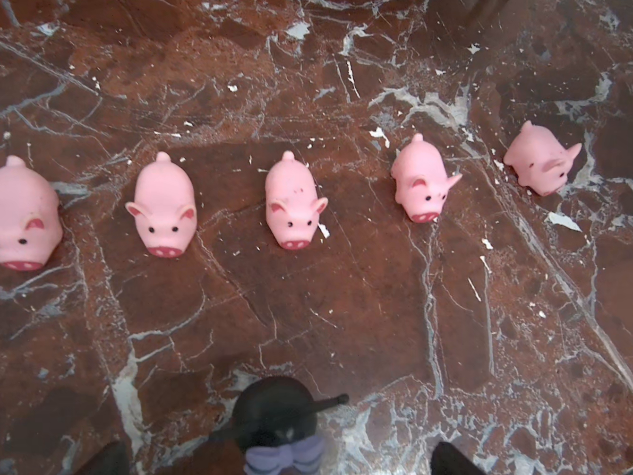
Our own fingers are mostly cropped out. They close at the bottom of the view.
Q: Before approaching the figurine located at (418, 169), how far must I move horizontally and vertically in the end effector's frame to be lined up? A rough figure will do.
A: To center the figurine located at (418, 169) on the tool axis, the gripper moves 9 centimeters right and 6 centimeters up.
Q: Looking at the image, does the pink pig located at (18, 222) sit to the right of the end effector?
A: Nope
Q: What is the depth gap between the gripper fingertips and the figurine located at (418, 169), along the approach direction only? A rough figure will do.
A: 14 centimeters or so.
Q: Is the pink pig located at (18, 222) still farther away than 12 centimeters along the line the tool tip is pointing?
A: Nope
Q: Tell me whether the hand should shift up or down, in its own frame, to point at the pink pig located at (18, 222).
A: In the gripper's own frame, the vertical direction toward the pink pig located at (18, 222) is up.
